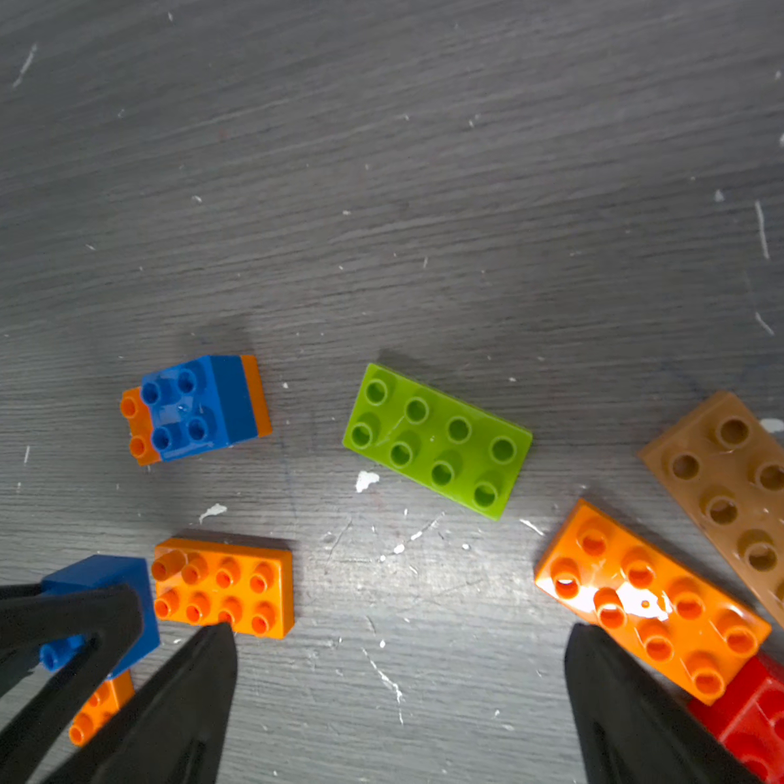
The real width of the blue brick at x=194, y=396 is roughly 3.6 cm.
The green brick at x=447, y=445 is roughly 3.1 cm across.
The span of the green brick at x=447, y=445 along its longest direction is 6.2 cm.
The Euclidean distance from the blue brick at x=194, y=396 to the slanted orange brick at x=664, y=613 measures 17.1 cm.
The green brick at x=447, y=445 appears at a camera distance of 15.5 cm.
